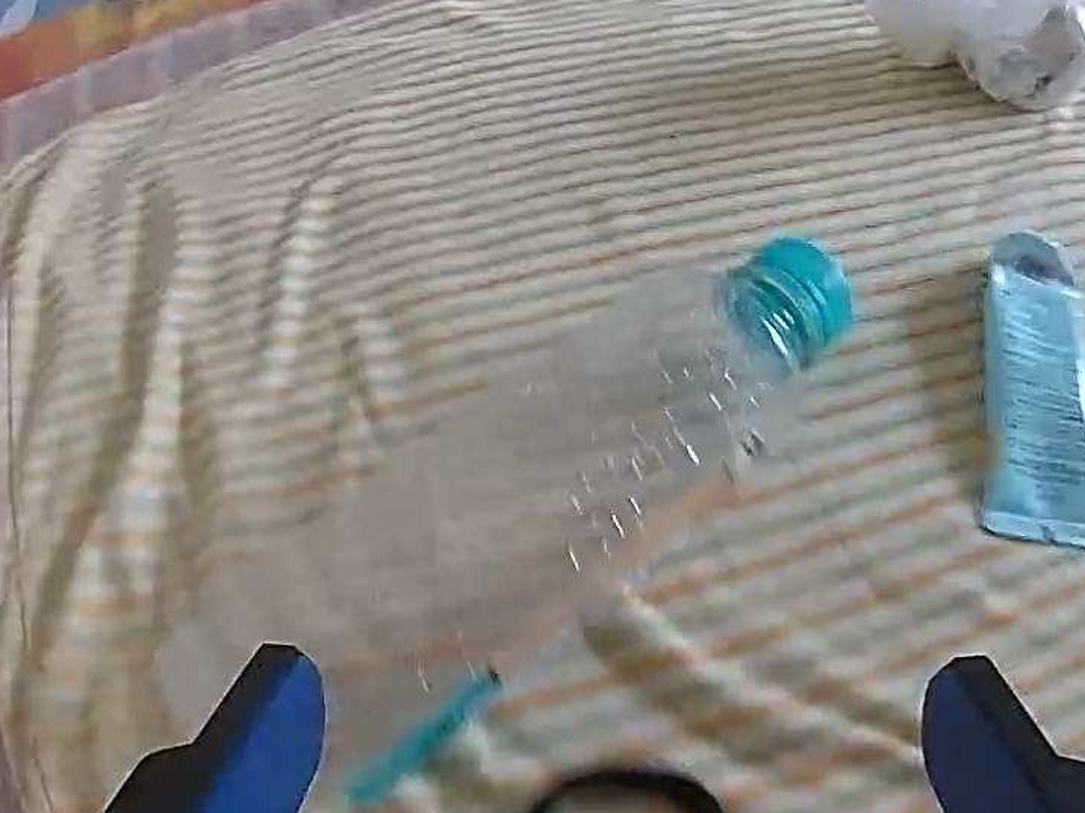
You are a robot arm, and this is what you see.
From this view, does the teal cap at <799, 299> appear wider than 6 cm? (Y/N)
Answer: N.
which way should the teal cap at <799, 299> move sideways to be horizontally centered in the image? one word please.
Answer: Left.
